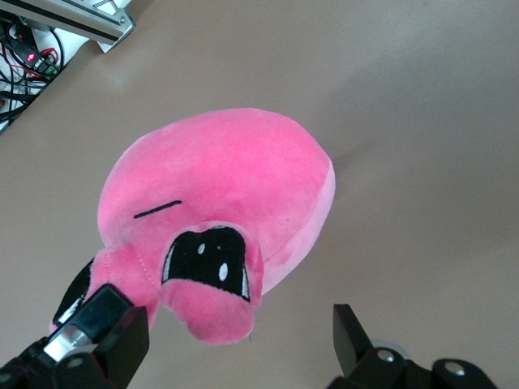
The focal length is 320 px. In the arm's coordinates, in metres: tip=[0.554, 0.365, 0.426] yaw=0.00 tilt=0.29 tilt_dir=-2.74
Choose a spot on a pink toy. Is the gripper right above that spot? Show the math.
Pink toy: pixel (215, 204)
Where the gripper would land: (272, 254)
Offset right in the image ≈ -0.044 m
Offset up in the image ≈ 0.035 m
Image right, in the arm's axes = (cos(yaw), sin(yaw)) = (cos(0.00), sin(0.00)) = (1.000, 0.000)
Image up, in the arm's axes = (-sin(yaw), cos(yaw)) = (0.000, 1.000)
Move = offset right · image right + offset up · image up = -0.044 · (1.000, 0.000) + 0.035 · (0.000, 1.000) = (-0.044, 0.035) m
Target = tip + move = (0.554, 0.365) + (-0.044, 0.035) = (0.510, 0.400) m
Length of the move = √((-0.044)² + 0.035²) = 0.056 m
Lined up (within 0.02 m)? 0.056 ≥ 0.02, so no
